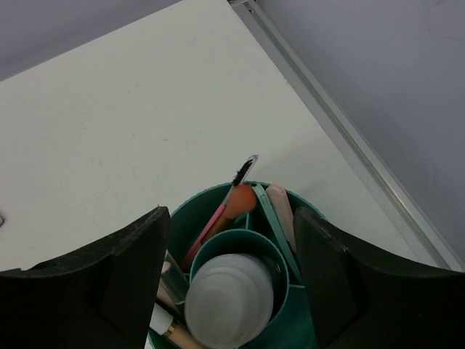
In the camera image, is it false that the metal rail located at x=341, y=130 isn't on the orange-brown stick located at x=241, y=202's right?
Yes
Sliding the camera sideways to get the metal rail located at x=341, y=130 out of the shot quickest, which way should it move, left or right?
Left
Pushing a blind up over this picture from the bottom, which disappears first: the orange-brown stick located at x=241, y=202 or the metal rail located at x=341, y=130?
The orange-brown stick
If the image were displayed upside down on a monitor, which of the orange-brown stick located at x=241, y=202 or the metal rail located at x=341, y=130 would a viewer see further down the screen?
The metal rail
